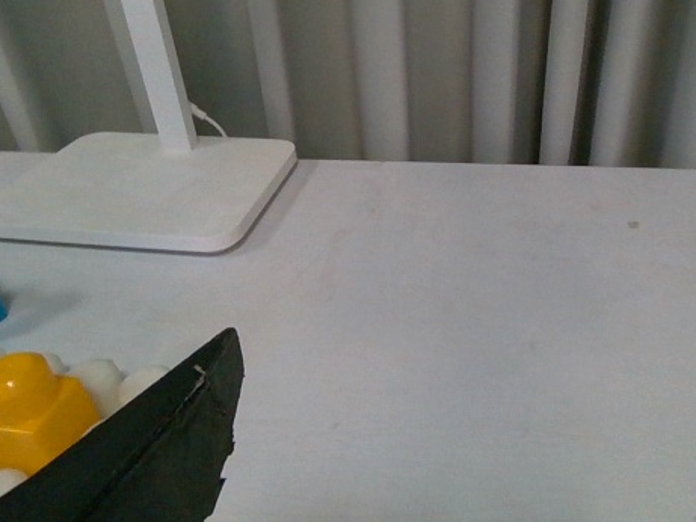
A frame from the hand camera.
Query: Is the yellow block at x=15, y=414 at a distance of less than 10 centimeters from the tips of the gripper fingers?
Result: No
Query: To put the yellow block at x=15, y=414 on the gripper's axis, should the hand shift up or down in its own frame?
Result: Down
